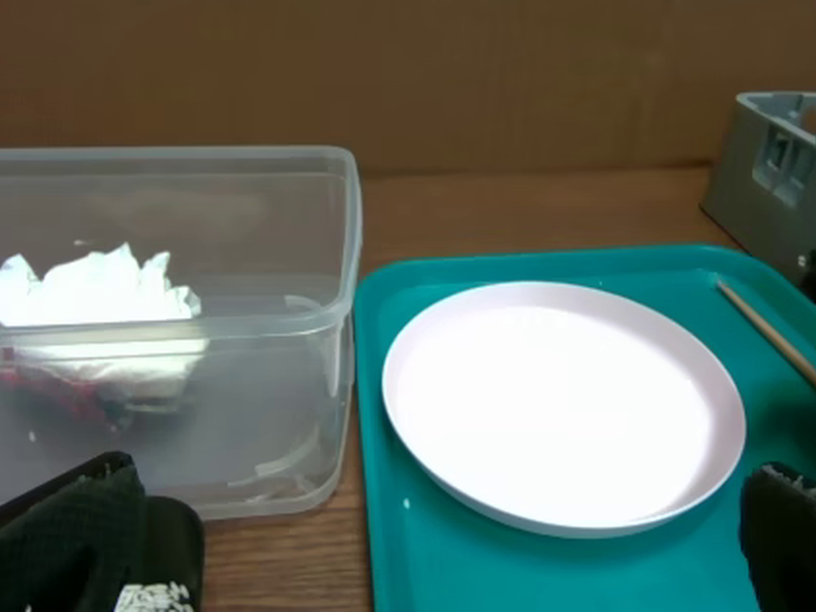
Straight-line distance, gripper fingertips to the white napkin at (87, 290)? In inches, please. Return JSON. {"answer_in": 11.7}
